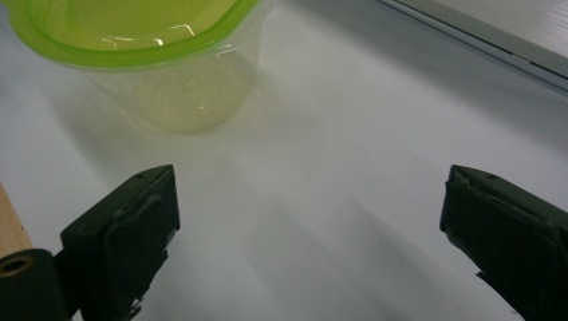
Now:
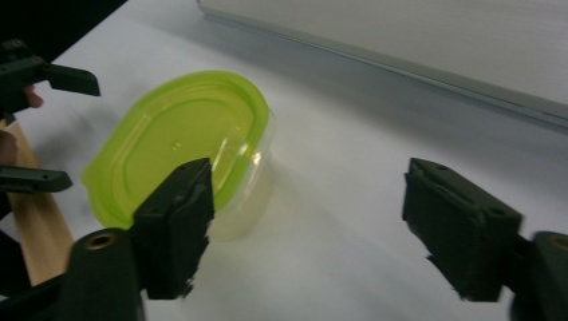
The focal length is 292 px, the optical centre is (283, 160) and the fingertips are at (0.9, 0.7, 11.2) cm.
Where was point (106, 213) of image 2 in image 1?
[33, 31]
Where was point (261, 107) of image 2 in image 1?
out of view
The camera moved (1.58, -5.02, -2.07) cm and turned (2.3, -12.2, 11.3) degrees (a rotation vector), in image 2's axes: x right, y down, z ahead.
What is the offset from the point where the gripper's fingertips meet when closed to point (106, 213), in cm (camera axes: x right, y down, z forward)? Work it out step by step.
In image 1: (33, 31)
Lens distortion: small
Without the rotation = (33, 31) rotated by (-2.3, 12.2, -11.3) degrees = (112, 100)
Parallax in y = 100 − 213 = -113 px
Pixels from centre = 100 − 160 = -60 px
Depth = (focal length × move down − pixels from centre × move ahead) / parallax = (292 × (-5.02) − (-60) × (-2.07)) / (-113) = (-1465.84 − 124.2) / (-113) = -1590.04 / (-113) = 14.1 cm
Right of the camera = (x − centre x) × depth / focal length = (106 − 283) × 14.1 / 292 = -8.5 cm
Down from the camera = (y − centre y) × depth / focal length = (213 − 160) × 14.1 / 292 = 2.6 cm
From the fingertips = (right, down, depth) − fingertips = (-8.5, 2.6, 14.1) − (0.9, 0.7, 11.2) = (-9.4, 1.9, 2.9) cm
Between the fingers? no
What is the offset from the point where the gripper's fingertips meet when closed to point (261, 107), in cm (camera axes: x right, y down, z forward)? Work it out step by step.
In image 1: out of view, so can't triangulate
Depth ≈ 15.6 cm
Right of the camera = (x − centre x) × depth / focal length = (261 − 283) × 15.6 / 292 = -1.2 cm
Down from the camera = (y − centre y) × depth / focal length = (107 − 160) × 15.6 / 292 = -2.8 cm
From the fingertips = (right, down, depth) − fingertips = (-1.2, -2.8, 15.6) − (0.9, 0.7, 11.2) = (-2.1, -3.5, 4.4) cm
Between the fingers? no
